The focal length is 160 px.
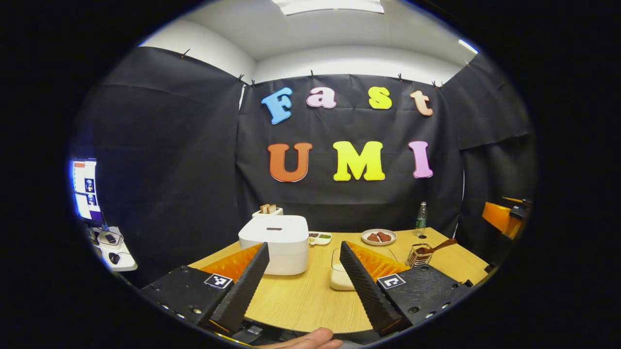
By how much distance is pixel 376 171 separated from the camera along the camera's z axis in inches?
39.30

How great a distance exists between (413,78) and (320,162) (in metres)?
1.268

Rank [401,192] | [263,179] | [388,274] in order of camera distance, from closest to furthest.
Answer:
1. [388,274]
2. [401,192]
3. [263,179]

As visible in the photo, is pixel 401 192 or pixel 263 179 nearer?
pixel 401 192

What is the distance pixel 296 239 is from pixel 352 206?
0.659m

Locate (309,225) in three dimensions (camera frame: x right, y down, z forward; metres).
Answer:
(-0.004, 0.380, 1.037)

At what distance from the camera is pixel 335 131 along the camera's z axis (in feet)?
3.478

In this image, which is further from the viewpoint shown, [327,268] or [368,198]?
[368,198]

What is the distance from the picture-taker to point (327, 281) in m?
0.413

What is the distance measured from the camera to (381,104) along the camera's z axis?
3.209ft

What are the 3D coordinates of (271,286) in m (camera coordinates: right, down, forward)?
(-0.126, 0.406, 0.377)

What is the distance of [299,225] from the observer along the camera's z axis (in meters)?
0.556

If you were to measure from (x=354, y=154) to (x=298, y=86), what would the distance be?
32.92 inches

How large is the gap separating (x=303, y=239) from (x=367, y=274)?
0.394m

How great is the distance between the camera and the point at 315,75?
1109mm

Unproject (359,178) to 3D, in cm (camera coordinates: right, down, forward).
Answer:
(33.6, 0.2, 101.8)

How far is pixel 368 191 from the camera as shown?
1.001m

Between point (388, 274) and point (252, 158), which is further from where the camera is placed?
point (252, 158)

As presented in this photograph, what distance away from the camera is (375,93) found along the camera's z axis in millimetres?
984

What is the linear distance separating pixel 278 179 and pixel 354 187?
533mm

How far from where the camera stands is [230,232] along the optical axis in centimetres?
100.4

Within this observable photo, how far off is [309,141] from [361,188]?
519mm

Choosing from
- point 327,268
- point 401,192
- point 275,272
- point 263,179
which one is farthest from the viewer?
point 263,179
